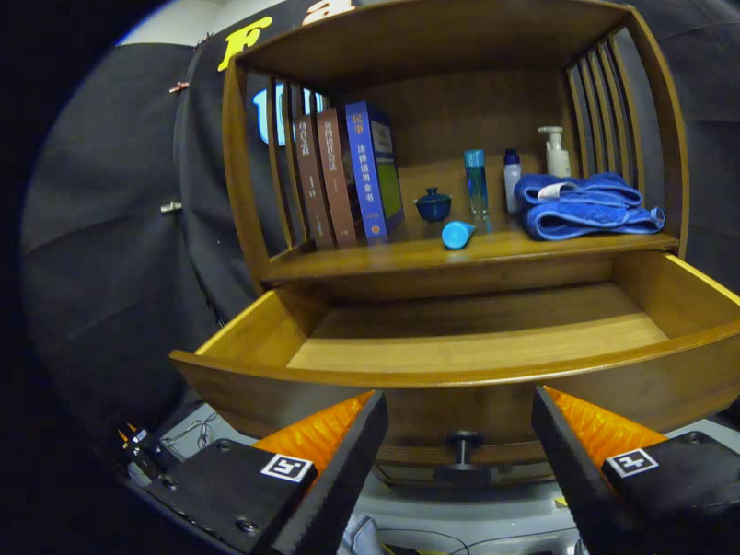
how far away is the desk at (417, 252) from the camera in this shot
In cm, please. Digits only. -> 36
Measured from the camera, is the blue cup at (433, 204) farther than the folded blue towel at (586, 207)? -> Yes.
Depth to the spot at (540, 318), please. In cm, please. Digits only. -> 33
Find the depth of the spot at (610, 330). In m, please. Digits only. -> 0.26
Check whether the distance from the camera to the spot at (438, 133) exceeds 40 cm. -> Yes.
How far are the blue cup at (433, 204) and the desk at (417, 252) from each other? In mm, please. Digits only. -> 186
